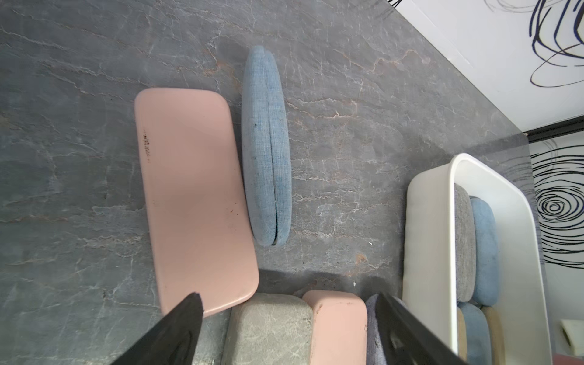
If you measured the pink case near x=201, y=237 with a tape, what would you get along its longest side?
A) 576 mm
B) 305 mm
C) 161 mm
D) 1087 mm
-> C)
Which would the camera see as farther away: the pink case near x=201, y=237 or the white tub near x=429, y=295?
A) the white tub
B) the pink case
-> A)
What's the as-the-crow-flies distance from the white tub near x=429, y=295 to the pink case near x=201, y=237?
A) 134 mm
B) 246 mm
-> B)
